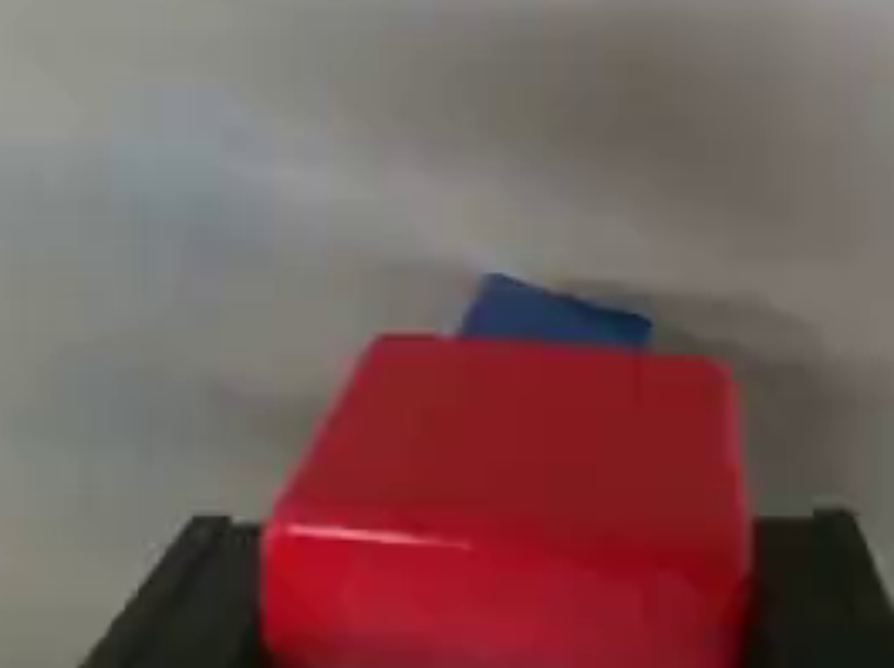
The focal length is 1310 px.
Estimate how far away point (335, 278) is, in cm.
23.6
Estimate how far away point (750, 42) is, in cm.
22.6
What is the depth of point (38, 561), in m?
0.248
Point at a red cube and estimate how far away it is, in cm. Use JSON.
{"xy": [504, 575], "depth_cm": 11.7}
